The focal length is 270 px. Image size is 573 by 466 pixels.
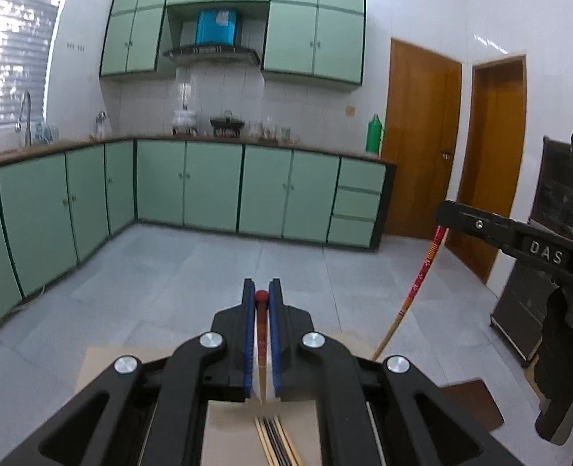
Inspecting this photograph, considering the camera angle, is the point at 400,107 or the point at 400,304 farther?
the point at 400,107

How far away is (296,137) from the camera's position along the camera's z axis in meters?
2.427

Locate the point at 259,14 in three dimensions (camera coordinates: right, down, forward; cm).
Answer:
(-19.4, -192.5, 184.0)

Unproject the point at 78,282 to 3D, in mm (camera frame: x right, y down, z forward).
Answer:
(-1192, 303, 1235)

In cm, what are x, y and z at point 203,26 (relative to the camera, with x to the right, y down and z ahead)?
(-67.7, -177.6, 177.5)

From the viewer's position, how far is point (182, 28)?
197.7cm

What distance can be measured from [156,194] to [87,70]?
1.339 metres

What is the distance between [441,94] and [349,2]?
134.7cm

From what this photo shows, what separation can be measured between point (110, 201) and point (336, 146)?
6.546 feet

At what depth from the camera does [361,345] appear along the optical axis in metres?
0.513

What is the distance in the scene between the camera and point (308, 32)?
5.527 feet

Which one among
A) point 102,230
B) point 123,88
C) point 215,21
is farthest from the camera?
point 123,88

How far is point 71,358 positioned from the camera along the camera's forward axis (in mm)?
770

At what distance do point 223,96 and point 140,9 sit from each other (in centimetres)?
121.1

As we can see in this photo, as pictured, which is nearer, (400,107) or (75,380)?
(75,380)

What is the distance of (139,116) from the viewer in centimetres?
230.8

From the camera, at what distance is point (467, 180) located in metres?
2.440

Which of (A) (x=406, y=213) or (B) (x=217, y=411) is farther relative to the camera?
(A) (x=406, y=213)

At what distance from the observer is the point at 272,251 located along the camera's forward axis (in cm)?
204.3

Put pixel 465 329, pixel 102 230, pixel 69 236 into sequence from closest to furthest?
1. pixel 69 236
2. pixel 465 329
3. pixel 102 230

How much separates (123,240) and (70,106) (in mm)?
1220

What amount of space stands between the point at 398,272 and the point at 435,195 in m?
1.223

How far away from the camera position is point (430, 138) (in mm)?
2412
